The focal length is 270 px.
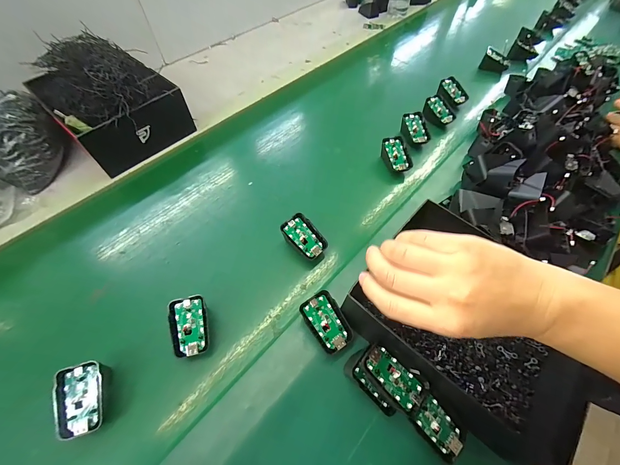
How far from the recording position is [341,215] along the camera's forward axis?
713 millimetres

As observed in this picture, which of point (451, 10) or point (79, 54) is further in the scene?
point (451, 10)

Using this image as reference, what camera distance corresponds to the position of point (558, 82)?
557 mm

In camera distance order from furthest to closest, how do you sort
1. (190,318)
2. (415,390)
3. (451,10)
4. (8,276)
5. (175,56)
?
(451,10) → (175,56) → (8,276) → (190,318) → (415,390)

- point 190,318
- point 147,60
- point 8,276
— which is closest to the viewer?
point 190,318

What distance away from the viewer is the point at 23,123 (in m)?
0.40

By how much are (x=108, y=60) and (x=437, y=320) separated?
21.75 inches

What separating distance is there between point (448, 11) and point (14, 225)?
1418 mm

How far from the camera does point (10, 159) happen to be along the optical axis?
0.39 m

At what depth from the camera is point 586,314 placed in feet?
0.56

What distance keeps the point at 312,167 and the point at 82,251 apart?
1.577ft

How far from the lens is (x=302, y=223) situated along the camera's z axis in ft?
1.36

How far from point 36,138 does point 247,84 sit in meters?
0.40

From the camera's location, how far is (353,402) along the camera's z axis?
316 millimetres

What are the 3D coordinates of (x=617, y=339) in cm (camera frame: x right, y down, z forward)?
(18.4, 6.4, 16.3)

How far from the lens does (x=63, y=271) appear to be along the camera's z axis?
1.484ft

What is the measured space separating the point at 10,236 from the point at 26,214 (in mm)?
38

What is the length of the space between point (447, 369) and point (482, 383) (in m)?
0.04

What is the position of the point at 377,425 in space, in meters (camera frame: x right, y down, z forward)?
(0.075, 0.214, 0.305)

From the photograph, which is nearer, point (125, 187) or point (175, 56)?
point (125, 187)

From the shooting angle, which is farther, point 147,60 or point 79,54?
point 147,60

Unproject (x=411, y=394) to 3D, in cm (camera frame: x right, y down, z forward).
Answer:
(10.5, 16.7, 28.2)

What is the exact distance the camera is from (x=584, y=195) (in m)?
0.47
